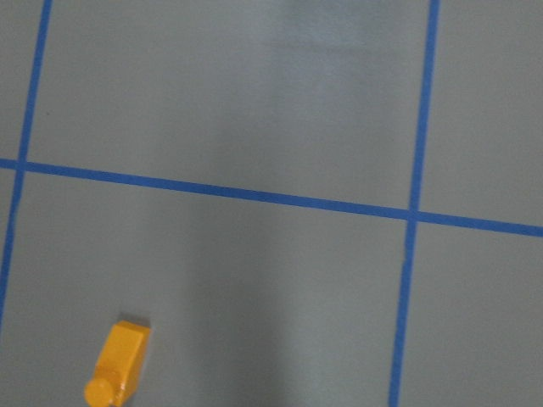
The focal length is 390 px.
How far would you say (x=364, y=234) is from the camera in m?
0.385

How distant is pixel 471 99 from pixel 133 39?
34.6 cm

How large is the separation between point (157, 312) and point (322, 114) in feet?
0.849

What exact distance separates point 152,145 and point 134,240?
0.098 meters

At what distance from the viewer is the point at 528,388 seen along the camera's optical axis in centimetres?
37.1

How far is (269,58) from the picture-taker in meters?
0.397

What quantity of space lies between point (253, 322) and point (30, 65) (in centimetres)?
35.2

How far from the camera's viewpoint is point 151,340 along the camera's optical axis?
0.393 metres

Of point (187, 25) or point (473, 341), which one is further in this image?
point (187, 25)

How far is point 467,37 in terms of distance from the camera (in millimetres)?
387

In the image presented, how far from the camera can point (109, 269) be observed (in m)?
0.397

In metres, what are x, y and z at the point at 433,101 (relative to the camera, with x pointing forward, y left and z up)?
(0.386, -0.159, 0.099)

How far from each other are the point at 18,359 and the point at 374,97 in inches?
17.64

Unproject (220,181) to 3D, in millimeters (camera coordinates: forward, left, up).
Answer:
(394, 53, 21)

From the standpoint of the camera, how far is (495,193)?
379 millimetres

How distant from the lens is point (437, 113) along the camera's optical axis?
0.385 m

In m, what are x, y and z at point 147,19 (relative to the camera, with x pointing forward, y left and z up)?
(0.405, 0.130, 0.189)

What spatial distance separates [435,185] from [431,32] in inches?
5.99

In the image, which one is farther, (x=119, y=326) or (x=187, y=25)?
(x=187, y=25)

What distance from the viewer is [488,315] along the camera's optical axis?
1.233 ft
